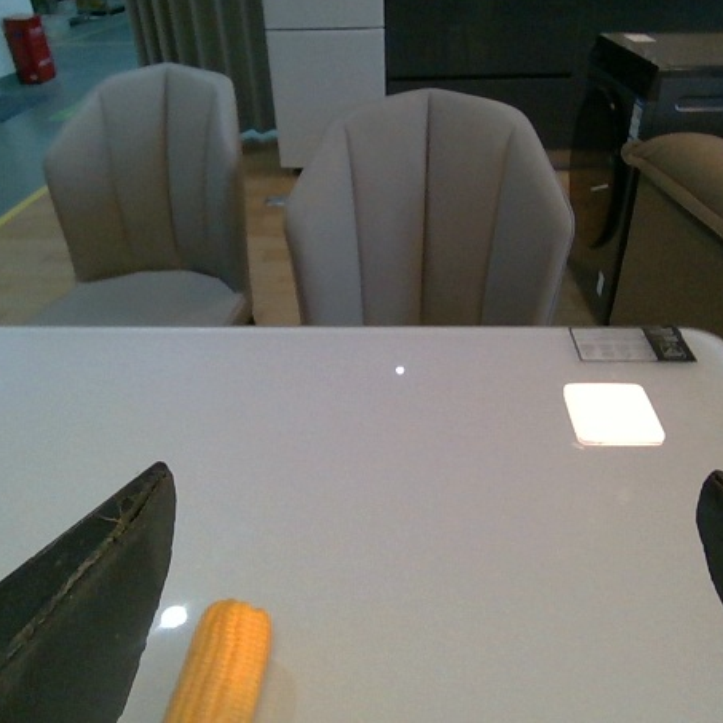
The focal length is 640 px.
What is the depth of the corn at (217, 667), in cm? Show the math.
Physical size ≈ 4.9 cm
Endpoints: (187, 656), (262, 683)
Size in pixels = √((262 - 187)² + (683 - 656)²) = 80 px
Depth = focal length · physical size / size in pixels = 640 · 4.9 / 80 = 39.2 cm
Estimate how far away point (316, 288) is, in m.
1.03
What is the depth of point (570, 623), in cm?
47.4
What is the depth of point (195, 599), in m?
0.48
